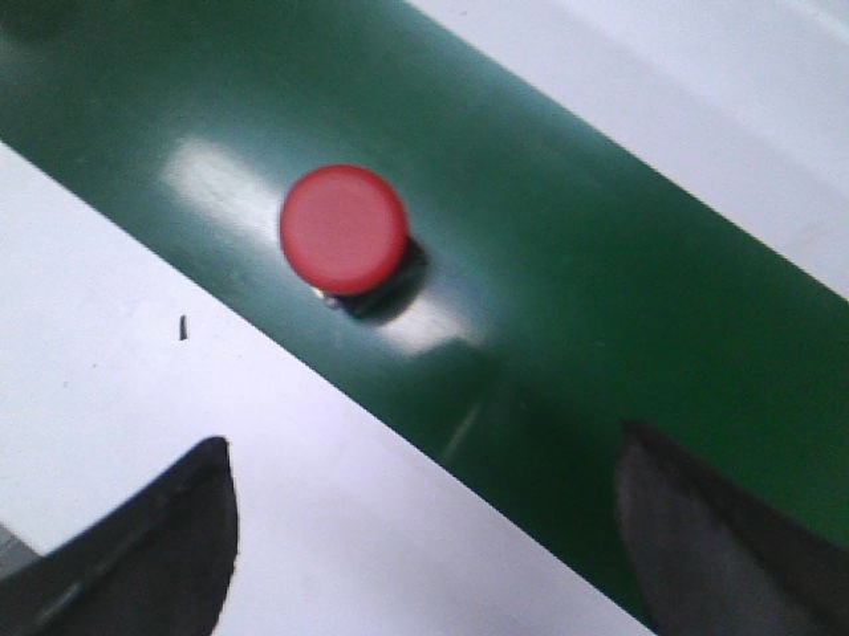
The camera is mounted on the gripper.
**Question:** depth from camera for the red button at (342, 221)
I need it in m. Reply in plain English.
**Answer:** The red button at (342, 221) sits 0.187 meters from the camera.

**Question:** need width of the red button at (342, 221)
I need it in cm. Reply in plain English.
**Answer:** The real-world width of the red button at (342, 221) is close to 3.6 centimeters.

